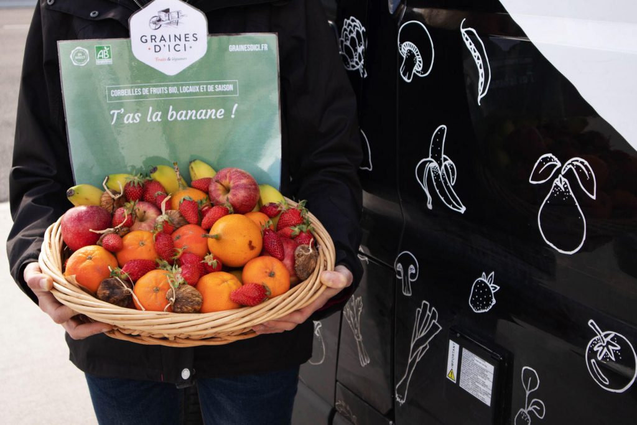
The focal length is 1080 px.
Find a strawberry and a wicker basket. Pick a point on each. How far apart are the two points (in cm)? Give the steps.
Strawberry: pixel (250, 294), depth: about 142.5 cm
Wicker basket: pixel (183, 322), depth: about 139.7 cm
Gap in the image plane: about 9.1 cm
Depth gap = 142.5 - 139.7 = 2.8 cm
Total distance = sqrt(gap in the image plane^2 + depth gap^2) = sqrt(9.1^2 + 2.8^2) = 9.5 cm
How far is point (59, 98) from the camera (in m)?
1.595
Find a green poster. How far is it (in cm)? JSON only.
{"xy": [173, 108], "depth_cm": 158.5}
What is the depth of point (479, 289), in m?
1.485
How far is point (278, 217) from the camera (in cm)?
158.3
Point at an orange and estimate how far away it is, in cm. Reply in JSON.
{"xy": [235, 239], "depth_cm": 148.0}
